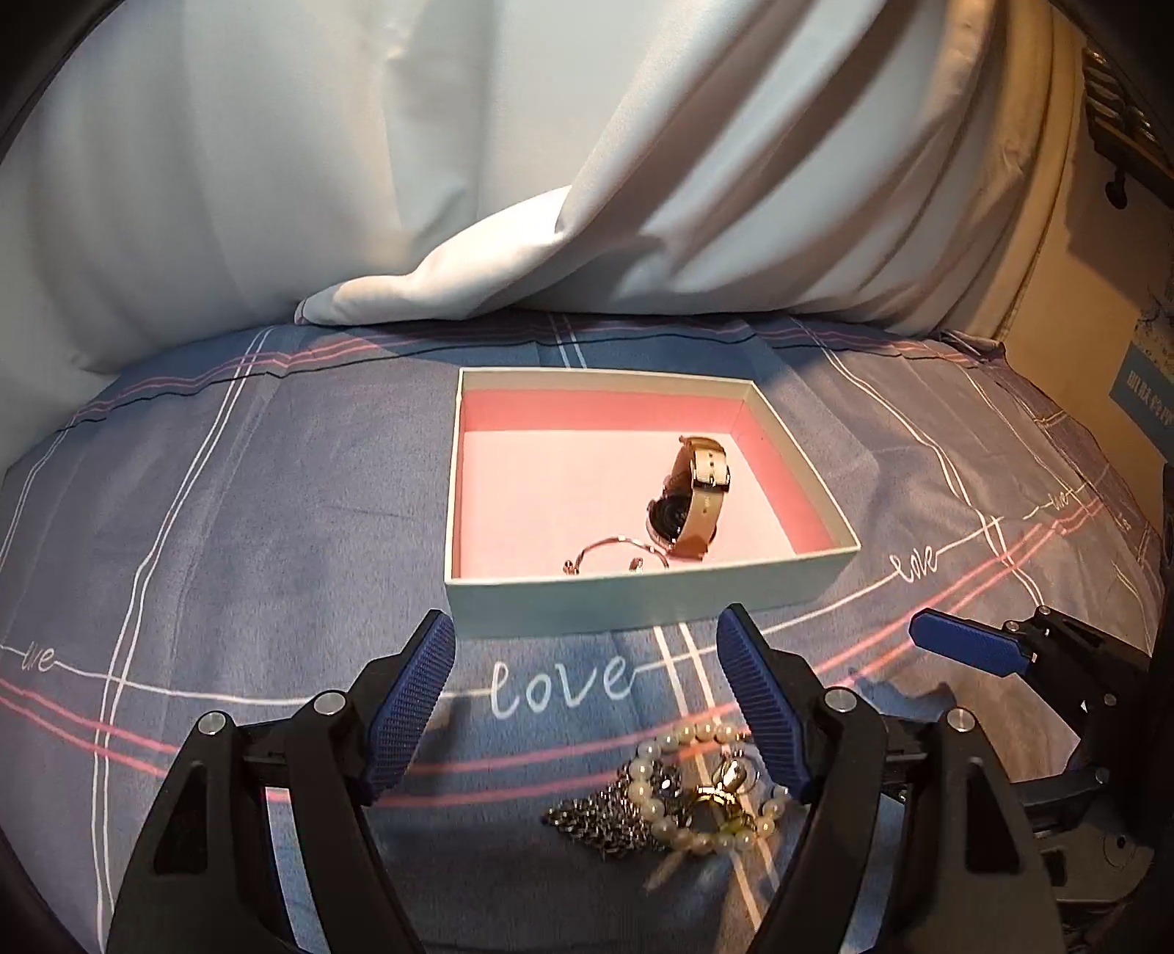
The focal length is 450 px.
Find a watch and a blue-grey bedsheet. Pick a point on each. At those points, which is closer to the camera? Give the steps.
Watch: pixel (674, 528), depth ~ 24.3 cm
Blue-grey bedsheet: pixel (226, 531), depth ~ 20.7 cm
Compare the depths: 20.7 < 24.3
Answer: blue-grey bedsheet
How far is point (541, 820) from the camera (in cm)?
13.7
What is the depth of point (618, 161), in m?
0.202
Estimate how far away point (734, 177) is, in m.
0.248
